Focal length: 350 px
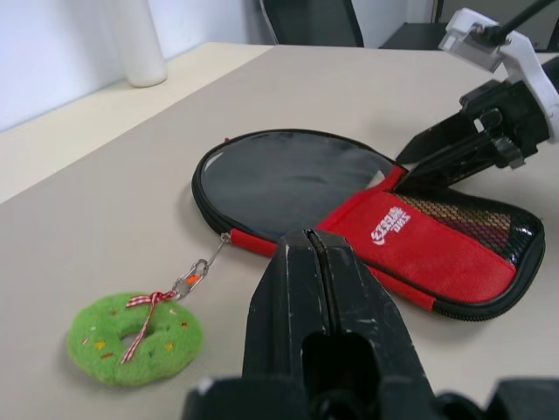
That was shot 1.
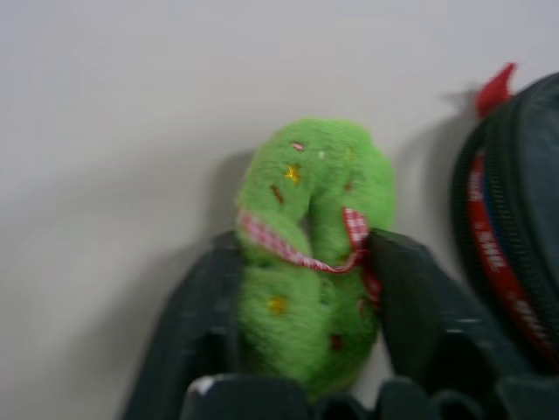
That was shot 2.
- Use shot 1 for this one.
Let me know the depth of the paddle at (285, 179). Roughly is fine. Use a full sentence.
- The distance from the camera to the paddle at (285, 179) comes out to 315mm.
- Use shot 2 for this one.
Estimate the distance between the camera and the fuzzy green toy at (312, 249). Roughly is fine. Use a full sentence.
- The camera depth at the fuzzy green toy at (312, 249) is 98mm.
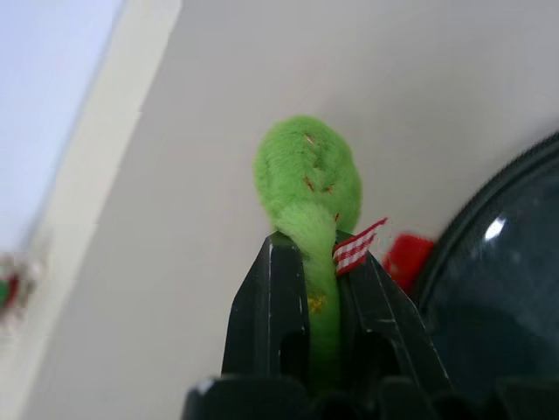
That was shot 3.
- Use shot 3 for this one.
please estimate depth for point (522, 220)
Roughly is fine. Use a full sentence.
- Looking through the camera, point (522, 220) is about 106mm away.
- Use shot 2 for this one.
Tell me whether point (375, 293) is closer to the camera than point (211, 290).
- no
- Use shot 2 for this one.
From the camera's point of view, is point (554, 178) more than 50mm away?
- yes
